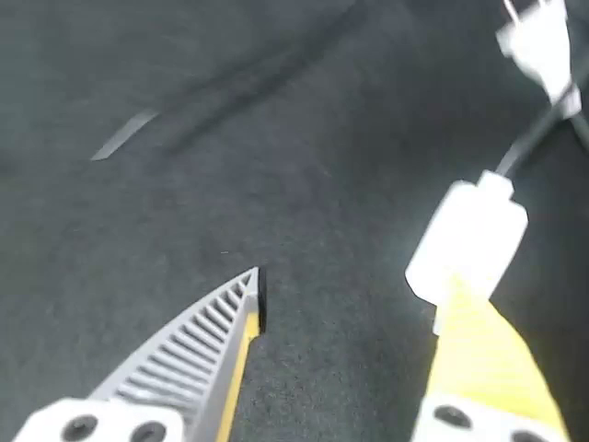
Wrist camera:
Relative to the surface at (x=220, y=367), the surface at (x=240, y=240) is further back by 4 inches.
Ranking the surface at (x=421, y=384) and the surface at (x=564, y=48) by depth, the farther comes out as the surface at (x=421, y=384).
The distance from the camera to the surface at (x=252, y=60) comes out to 7 inches.
The surface at (x=92, y=186) is at a depth of 8 inches.
The distance separating the surface at (x=421, y=384) and the surface at (x=201, y=279) is roughly 4 inches.
The estimated depth of the surface at (x=201, y=279) from the camera is 8 inches.
